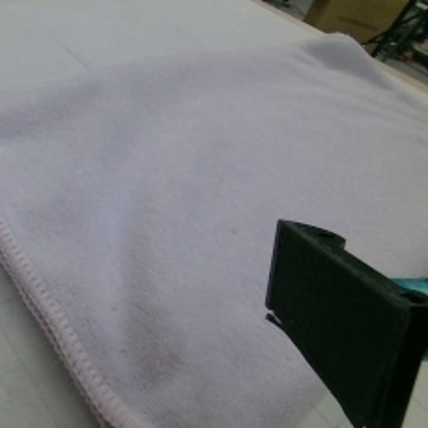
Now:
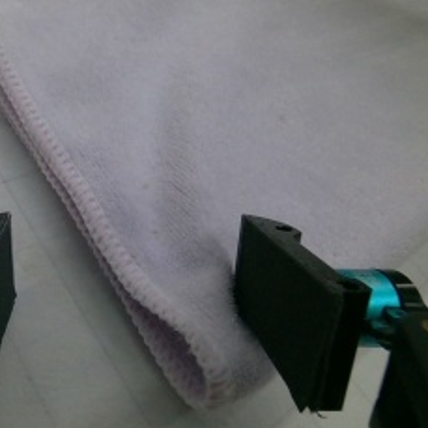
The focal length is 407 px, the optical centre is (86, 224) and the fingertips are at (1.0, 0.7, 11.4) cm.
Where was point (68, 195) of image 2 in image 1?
[45, 322]
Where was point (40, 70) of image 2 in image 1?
[19, 207]
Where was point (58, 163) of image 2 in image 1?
[37, 293]
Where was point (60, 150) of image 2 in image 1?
[38, 281]
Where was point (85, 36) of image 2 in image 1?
[57, 173]
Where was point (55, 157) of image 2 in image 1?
[33, 288]
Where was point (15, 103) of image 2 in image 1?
out of view
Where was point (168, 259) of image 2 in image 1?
[135, 376]
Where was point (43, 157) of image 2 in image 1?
[24, 288]
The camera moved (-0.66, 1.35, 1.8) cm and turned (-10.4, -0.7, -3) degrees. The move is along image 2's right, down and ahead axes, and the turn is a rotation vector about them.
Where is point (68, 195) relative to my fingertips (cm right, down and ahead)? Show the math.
Match in image 1: (45, 322)
Lens distortion: small
Without the rotation = (45, 322) rotated by (10.4, 0.7, 3) degrees = (48, 244)
Disparity in y = 244 - 195 = 49 px
Pixels from centre = 244 - 224 = 20 px
Depth = (focal length * move down - pixels from centre * move ahead) / disparity = (407 * 1.35 - 20 * 1.8) / 49 = (549.45 - 36) / 49 = 513.45 / 49 = 10.5 cm
Right of the camera = (x - centre x) * depth / focal length = (68 - 86) * 10.5 / 407 = -0.5 cm
Down from the camera = (y - centre y) * depth / focal length = (195 - 224) * 10.5 / 407 = -0.7 cm
Offset = (right, down, depth) - fingertips = (-0.5, -0.7, 10.5) - (1.0, 0.7, 11.4) = (-1.5, -1.4, -0.9) cm
Between the fingers? maybe
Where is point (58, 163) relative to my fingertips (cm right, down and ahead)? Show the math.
Match in image 1: (37, 293)
Lens distortion: small
Without the rotation = (37, 293) rotated by (10.4, 0.7, 3) degrees = (41, 216)
Disparity in y = 216 - 163 = 53 px
Pixels from centre = 216 - 224 = -8 px
Depth = (focal length * move down - pixels from centre * move ahead) / disparity = (407 * 1.35 - (-8) * 1.8) / 53 = (549.45 - (-14.4)) / 53 = 563.85 / 53 = 10.6 cm
Right of the camera = (x - centre x) * depth / focal length = (58 - 86) * 10.6 / 407 = -0.7 cm
Down from the camera = (y - centre y) * depth / focal length = (163 - 224) * 10.6 / 407 = -1.6 cm
Offset = (right, down, depth) - fingertips = (-0.7, -1.6, 10.6) - (1.0, 0.7, 11.4) = (-1.7, -2.3, -0.8) cm
Between the fingers? no
